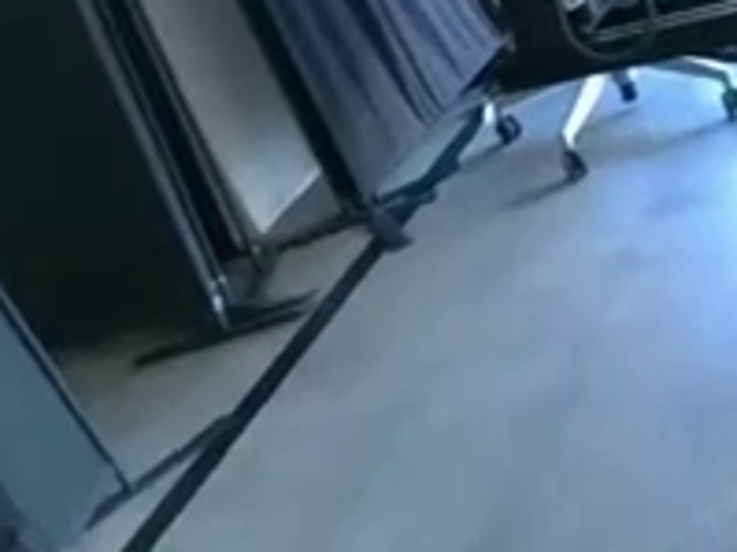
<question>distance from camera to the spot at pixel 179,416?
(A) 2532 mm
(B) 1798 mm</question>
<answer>(A)</answer>
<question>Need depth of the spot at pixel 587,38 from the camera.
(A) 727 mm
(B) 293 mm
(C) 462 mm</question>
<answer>(A)</answer>
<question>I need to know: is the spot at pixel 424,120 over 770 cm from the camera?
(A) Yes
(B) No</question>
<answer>(B)</answer>
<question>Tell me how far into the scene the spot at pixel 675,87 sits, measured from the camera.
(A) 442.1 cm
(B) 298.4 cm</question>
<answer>(B)</answer>
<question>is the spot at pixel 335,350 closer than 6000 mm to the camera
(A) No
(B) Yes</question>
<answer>(B)</answer>
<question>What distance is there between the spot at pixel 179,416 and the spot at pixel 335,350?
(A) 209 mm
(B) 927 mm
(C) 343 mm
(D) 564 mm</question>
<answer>(C)</answer>
